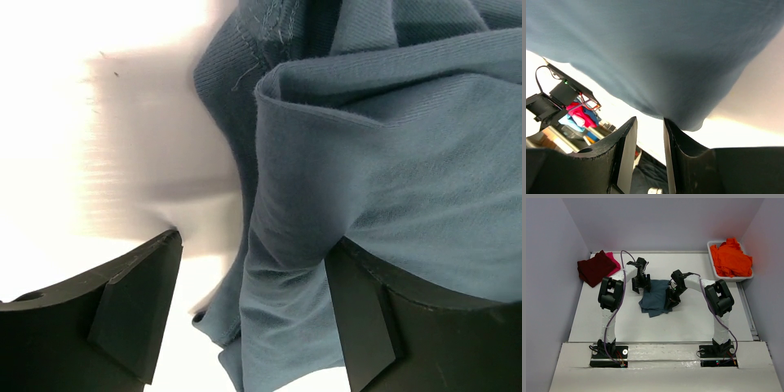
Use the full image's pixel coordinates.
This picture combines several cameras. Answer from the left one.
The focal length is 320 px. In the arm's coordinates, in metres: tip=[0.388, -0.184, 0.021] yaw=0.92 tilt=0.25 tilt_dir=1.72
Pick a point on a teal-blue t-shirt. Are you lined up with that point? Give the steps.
Teal-blue t-shirt: pixel (391, 163)
Where the gripper would land: (250, 235)
Gap right in the image ≈ 0.047 m
Gap up in the image ≈ 0.049 m
Image right, in the arm's axes = (cos(yaw), sin(yaw)) = (cos(0.92), sin(0.92)) = (0.606, 0.796)
Image up, in the arm's axes = (-sin(yaw), cos(yaw)) = (-0.796, 0.606)
Move = gap right · image right + gap up · image up = 0.047 · (0.606, 0.796) + 0.049 · (-0.796, 0.606) = (-0.011, 0.067) m
Target = tip + move = (0.388, -0.184) + (-0.011, 0.067) = (0.377, -0.117) m
Length of the move = √((-0.011)² + 0.067²) = 0.068 m
Lined up (within 0.02 m)? 0.068 ≥ 0.02, so no
